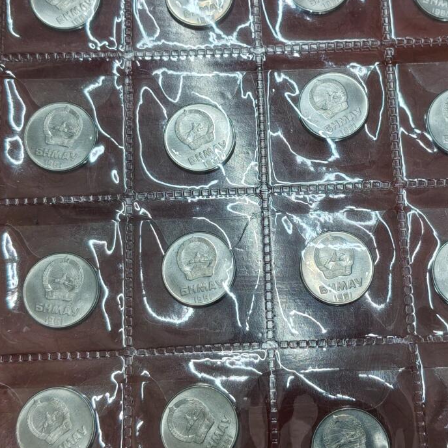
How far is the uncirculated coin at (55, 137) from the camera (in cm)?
24.3
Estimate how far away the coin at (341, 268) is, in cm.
23.4
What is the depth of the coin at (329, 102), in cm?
24.6
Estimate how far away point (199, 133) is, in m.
0.244
